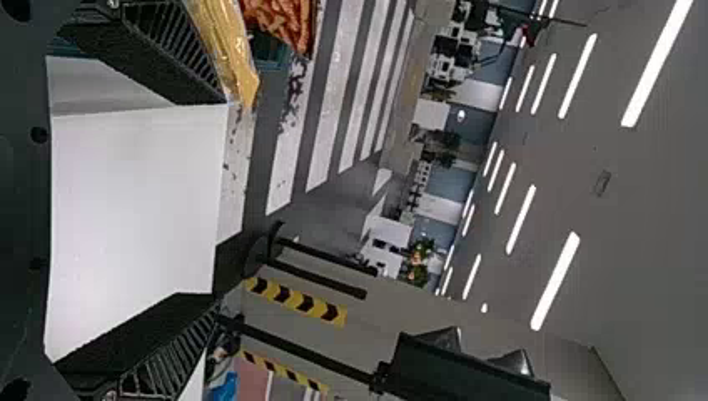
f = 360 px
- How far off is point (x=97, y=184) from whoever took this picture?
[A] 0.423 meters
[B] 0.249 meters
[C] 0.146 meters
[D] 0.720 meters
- A
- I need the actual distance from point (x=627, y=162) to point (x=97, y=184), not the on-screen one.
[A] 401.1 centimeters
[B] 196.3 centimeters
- A
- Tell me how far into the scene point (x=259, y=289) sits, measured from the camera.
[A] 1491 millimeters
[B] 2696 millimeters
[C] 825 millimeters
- B
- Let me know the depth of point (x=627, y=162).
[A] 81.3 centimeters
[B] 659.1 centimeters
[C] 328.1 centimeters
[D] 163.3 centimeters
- C
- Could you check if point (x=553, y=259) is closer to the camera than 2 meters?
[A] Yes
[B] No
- B
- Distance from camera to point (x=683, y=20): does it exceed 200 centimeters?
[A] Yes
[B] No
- A
